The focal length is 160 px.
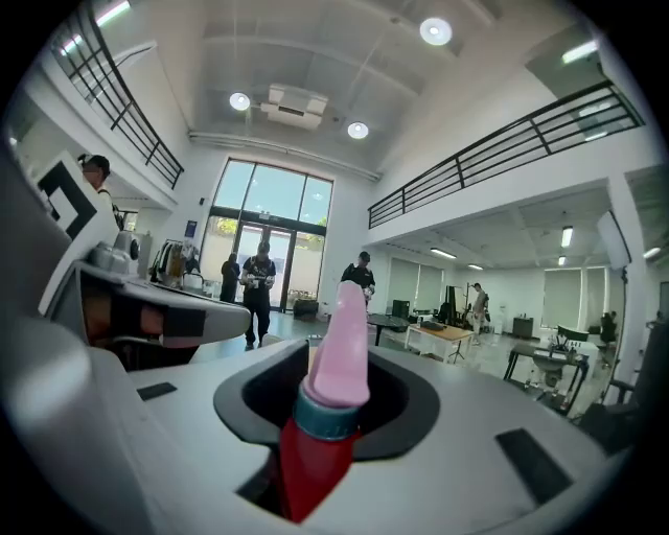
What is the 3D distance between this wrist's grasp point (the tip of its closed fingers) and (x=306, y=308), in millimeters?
3600

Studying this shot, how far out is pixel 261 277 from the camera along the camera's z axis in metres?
1.949

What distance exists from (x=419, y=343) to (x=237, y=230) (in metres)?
5.080

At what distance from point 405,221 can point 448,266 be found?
416.2cm

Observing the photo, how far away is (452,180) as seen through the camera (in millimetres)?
2020

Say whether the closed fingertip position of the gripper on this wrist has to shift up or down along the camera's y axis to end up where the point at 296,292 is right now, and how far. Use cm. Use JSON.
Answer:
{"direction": "down", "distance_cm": 59.4}

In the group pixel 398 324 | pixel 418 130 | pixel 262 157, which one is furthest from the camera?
pixel 262 157

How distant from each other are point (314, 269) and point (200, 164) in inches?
165.84

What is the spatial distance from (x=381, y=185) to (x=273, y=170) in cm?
303.3

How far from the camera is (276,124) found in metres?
3.399

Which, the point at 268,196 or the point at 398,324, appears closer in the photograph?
the point at 398,324

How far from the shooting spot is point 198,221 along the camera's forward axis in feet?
9.836

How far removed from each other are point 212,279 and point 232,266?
990 mm

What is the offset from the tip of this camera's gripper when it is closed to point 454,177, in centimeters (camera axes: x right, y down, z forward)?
(193.4, -148.9, 186.7)

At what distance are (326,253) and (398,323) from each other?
2.664 m

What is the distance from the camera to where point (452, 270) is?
5.422m

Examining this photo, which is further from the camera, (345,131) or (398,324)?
(345,131)

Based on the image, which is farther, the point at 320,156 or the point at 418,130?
the point at 320,156

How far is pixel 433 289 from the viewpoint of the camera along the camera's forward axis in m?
5.163

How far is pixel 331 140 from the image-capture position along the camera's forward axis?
3.905 m

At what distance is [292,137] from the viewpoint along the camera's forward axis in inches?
139.54

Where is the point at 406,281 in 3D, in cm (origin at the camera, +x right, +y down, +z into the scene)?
(230.2, 48.3, 477.3)

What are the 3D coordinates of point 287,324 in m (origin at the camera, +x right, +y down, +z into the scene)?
(-0.916, 1.158, 2.982)

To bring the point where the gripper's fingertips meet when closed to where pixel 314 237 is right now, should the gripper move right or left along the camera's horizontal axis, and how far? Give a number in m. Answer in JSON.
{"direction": "left", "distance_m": 0.519}

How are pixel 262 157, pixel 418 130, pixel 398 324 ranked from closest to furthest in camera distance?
pixel 398 324 < pixel 418 130 < pixel 262 157

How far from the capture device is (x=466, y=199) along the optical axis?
5.440ft

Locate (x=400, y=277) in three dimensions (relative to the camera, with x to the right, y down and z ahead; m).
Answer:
(2.090, 0.342, 4.708)
